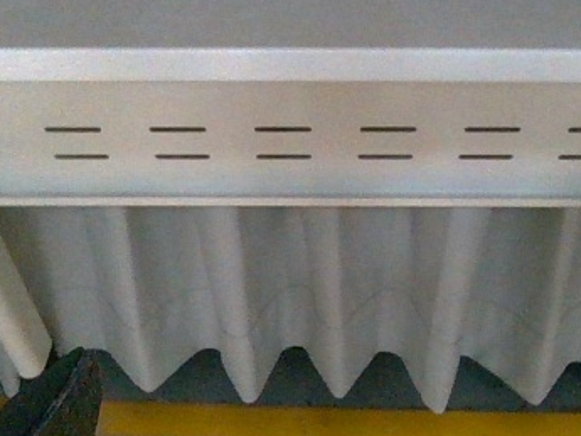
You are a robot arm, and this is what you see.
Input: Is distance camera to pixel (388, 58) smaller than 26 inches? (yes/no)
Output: yes
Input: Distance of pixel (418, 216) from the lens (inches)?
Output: 27.7 inches
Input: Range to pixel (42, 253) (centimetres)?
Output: 72.5 centimetres
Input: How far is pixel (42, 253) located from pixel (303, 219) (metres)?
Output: 0.283 metres
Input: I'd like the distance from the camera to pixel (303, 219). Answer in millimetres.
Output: 710 millimetres
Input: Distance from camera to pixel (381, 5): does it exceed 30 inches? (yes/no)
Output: no
